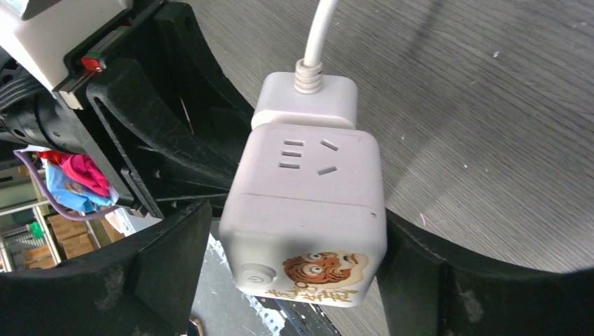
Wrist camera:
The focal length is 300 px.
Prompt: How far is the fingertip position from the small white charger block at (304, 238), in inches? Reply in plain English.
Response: 2.0 inches away.

